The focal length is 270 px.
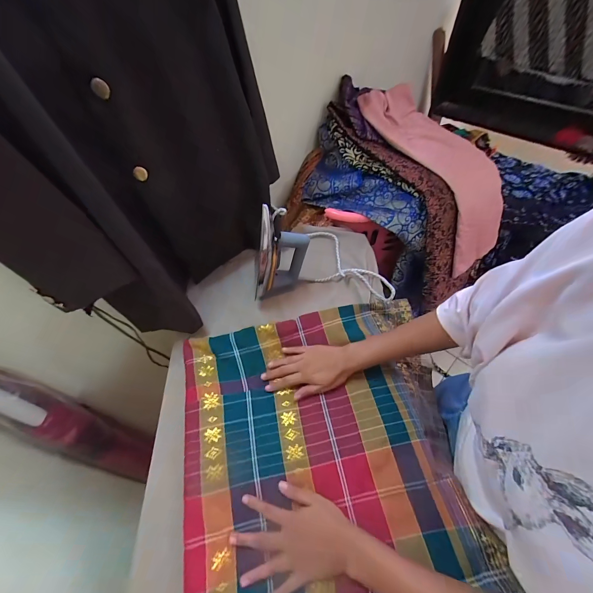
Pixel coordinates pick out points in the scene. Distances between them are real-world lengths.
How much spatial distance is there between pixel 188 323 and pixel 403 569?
484 mm

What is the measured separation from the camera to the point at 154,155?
16.09 inches

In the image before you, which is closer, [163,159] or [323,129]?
[163,159]

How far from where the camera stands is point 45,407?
538 mm

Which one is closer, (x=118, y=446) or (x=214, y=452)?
(x=214, y=452)

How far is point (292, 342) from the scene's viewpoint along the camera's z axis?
53.8 cm

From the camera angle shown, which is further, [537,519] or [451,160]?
[451,160]

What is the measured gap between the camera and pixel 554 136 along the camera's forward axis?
70.9 centimetres

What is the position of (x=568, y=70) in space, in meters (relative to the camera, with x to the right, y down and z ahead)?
(0.629, -0.522, 0.634)

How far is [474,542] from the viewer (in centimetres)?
33.6

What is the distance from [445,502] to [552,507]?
196 millimetres

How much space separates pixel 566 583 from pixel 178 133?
23.23 inches

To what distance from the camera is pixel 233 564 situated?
0.383 meters

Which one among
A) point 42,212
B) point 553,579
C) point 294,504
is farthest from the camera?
point 294,504

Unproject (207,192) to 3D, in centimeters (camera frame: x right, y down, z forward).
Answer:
(-15.5, -18.1, 47.7)

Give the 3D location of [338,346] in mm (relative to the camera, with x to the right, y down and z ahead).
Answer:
(80, 95, 526)

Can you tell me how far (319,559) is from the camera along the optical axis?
341 mm

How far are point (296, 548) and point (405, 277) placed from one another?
0.663 m

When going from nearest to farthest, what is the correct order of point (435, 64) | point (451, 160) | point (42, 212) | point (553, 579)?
point (553, 579)
point (42, 212)
point (451, 160)
point (435, 64)

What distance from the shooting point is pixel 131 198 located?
0.458m

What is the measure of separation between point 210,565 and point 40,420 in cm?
42.7

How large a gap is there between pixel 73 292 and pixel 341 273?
1.556 ft

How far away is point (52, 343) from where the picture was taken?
611 mm
